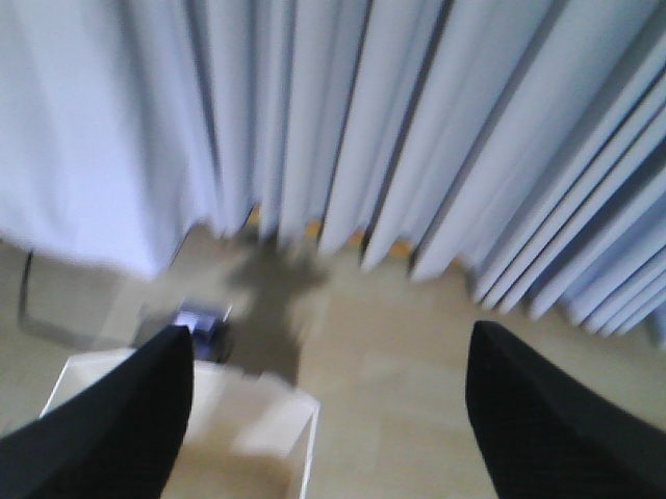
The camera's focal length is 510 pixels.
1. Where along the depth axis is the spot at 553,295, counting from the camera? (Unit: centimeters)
129.7
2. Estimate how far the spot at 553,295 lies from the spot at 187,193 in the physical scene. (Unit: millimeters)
919
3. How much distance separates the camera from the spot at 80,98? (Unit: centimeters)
84.3
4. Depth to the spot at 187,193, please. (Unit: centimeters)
115.1
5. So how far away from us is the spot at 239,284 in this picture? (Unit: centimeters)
125.6
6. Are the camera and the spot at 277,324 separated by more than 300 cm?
No
